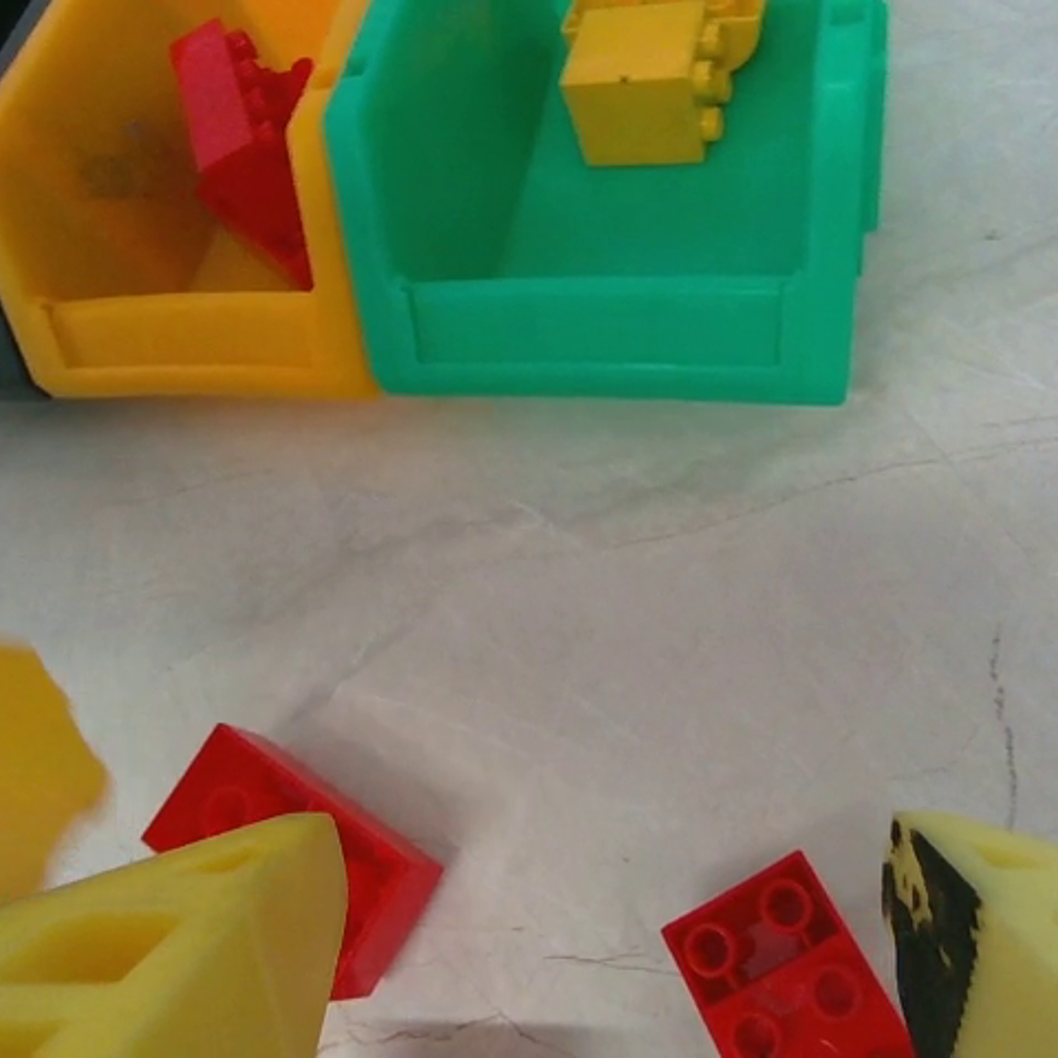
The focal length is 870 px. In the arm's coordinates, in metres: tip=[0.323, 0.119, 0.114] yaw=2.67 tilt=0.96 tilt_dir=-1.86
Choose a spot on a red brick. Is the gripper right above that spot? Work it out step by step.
Red brick: at (785, 970)
Where the gripper would land: (724, 908)
Error right in the picture ≈ 0.010 m
Error up in the picture ≈ -0.011 m
Picture right, in the arm's axes = (cos(yaw), sin(yaw)) = (cos(2.67), sin(2.67)) = (-0.891, 0.454)
Picture up, in the arm's axes = (-sin(yaw), cos(yaw)) = (-0.454, -0.891)
Move = error right × picture right + error up × picture up = 0.010 × (-0.891, 0.454) + (-0.011) × (-0.454, -0.891) = (-0.004, 0.014) m
Target = tip + move = (0.323, 0.119) + (-0.004, 0.014) = (0.319, 0.133) m
Length of the move = √((-0.004)² + 0.014²) = 0.015 m
Lined up (within 0.02 m)? 0.015 < 0.02, so yes
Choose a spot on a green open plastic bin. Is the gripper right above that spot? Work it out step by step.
Green open plastic bin: at (598, 349)
Where the gripper would land: (724, 908)
Error right in the picture ≈ -0.018 m
Error up in the picture ≈ 0.121 m
Picture right, in the arm's axes = (cos(yaw), sin(yaw)) = (cos(2.67), sin(2.67)) = (-0.891, 0.454)
Picture up, in the arm's axes = (-sin(yaw), cos(yaw)) = (-0.454, -0.891)
Move = error right × picture right + error up × picture up = -0.018 × (-0.891, 0.454) + 0.121 × (-0.454, -0.891) = (-0.039, -0.116) m
Target = tip + move = (0.323, 0.119) + (-0.039, -0.116) = (0.284, 0.003) m
Length of the move = √((-0.039)² + (-0.116)²) = 0.122 m
Lined up (within 0.02 m)? 0.122 ≥ 0.02, so no
